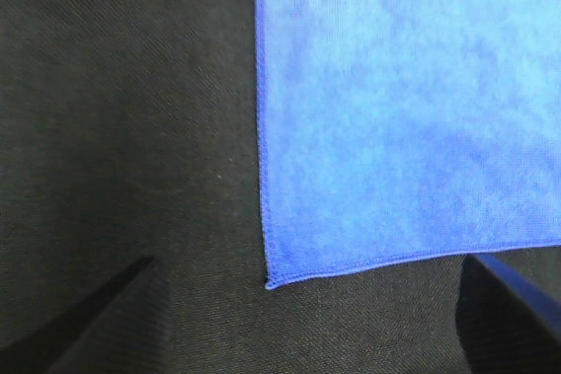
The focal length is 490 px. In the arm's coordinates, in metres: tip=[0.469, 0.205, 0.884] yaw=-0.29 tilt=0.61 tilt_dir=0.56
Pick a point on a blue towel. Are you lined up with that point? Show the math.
Blue towel: at (446, 111)
Spot straight below the gripper: (189, 243)
Error right in the image ≈ 0.172 m
Error up in the image ≈ 0.087 m
Image right, in the arm's axes = (cos(yaw), sin(yaw)) = (cos(-0.29), sin(-0.29)) = (0.958, -0.286)
Image up, in the arm's axes = (-sin(yaw), cos(yaw)) = (0.286, 0.958)
Move = error right · image right + error up · image up = 0.172 · (0.958, -0.286) + 0.087 · (0.286, 0.958) = (0.190, 0.034) m
Goal = tip + move = (0.469, 0.205) + (0.190, 0.034) = (0.659, 0.239) m
Distance to move = √(0.190² + 0.034²) = 0.193 m
Lined up (within 0.02 m)? 0.193 ≥ 0.02, so no
